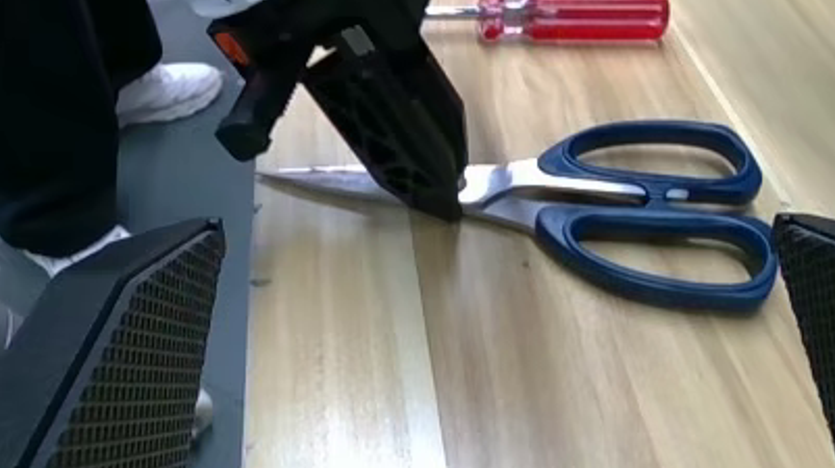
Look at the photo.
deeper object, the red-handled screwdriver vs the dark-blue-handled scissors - The red-handled screwdriver.
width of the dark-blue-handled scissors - 96 mm.
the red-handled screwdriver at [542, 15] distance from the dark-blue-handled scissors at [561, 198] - 107 mm.
